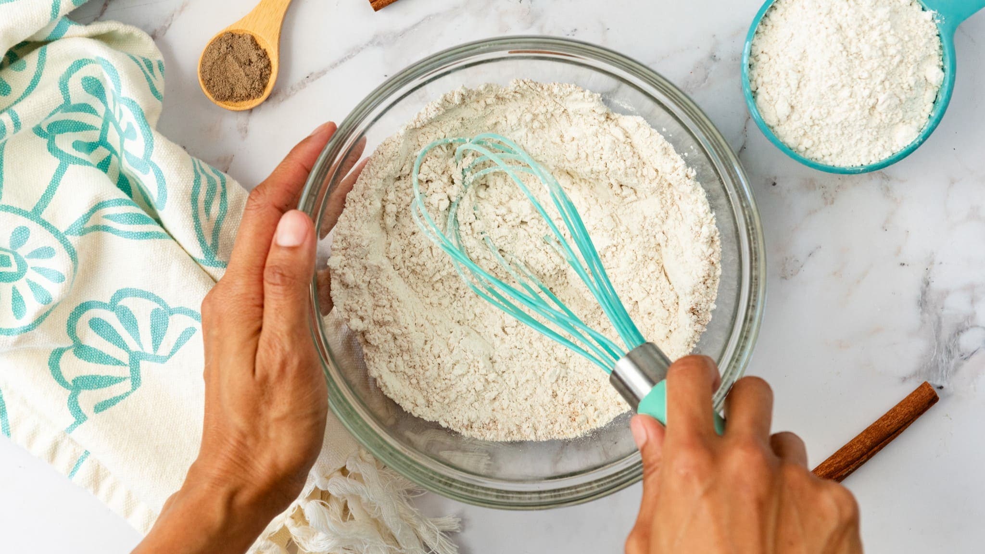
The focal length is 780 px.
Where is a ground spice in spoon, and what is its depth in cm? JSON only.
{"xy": [235, 67], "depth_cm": 41.6}
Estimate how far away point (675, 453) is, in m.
0.272
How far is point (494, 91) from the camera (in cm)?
38.5
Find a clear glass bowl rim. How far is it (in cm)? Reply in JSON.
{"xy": [574, 481], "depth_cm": 38.2}
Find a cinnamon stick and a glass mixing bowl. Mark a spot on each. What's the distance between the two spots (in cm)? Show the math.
Cinnamon stick: pixel (877, 434), depth ≈ 41.2 cm
Glass mixing bowl: pixel (533, 459), depth ≈ 39.4 cm
Offset in the image plane ≈ 18.3 cm
Depth offset = 41.2 - 39.4 = 1.8 cm
Distance = √(offset in the image plane² + depth offset²) = √(18.3² + 1.8²) = 18.4 cm
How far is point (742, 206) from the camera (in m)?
0.377
